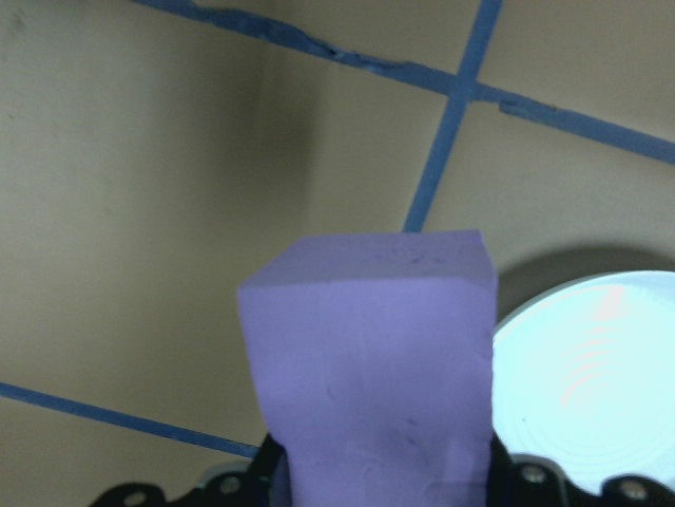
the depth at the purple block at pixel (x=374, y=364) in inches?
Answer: 4.5
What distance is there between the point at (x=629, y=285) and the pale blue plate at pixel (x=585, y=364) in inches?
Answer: 2.0
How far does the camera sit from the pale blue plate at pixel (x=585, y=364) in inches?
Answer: 10.8
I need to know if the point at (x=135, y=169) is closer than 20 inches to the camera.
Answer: yes
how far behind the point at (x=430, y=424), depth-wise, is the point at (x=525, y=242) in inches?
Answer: 5.6
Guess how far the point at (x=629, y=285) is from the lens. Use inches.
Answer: 10.2
